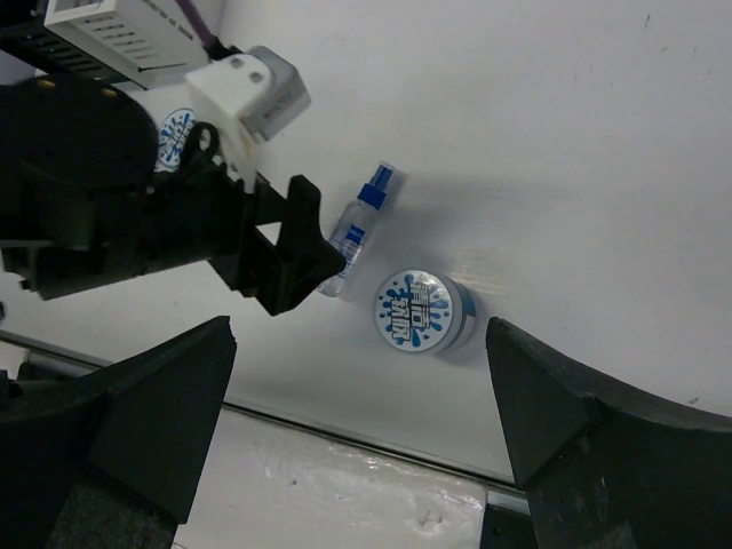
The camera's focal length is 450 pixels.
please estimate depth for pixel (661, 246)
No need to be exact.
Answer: 32 centimetres
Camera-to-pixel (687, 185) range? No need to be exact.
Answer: 32 centimetres
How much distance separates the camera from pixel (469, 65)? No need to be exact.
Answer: 40 centimetres
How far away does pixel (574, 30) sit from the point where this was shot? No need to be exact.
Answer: 37 centimetres
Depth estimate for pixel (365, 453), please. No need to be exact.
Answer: 39 centimetres
